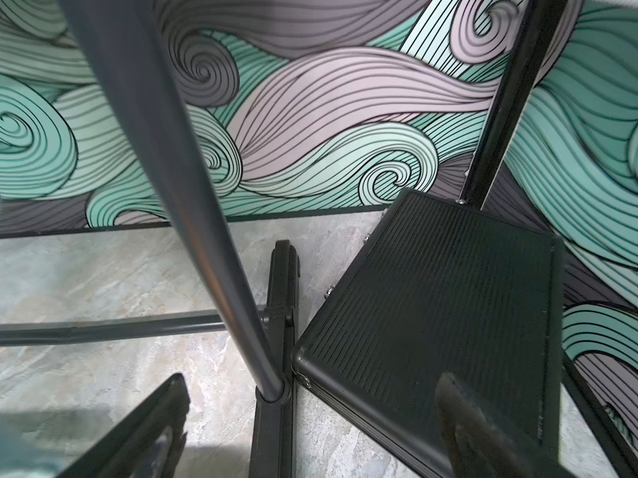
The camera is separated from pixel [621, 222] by 27.5 cm.
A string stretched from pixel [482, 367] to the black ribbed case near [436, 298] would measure 7.1 cm.
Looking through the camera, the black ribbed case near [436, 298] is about 29.5 cm away.
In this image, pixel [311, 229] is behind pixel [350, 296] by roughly 17.3 cm.
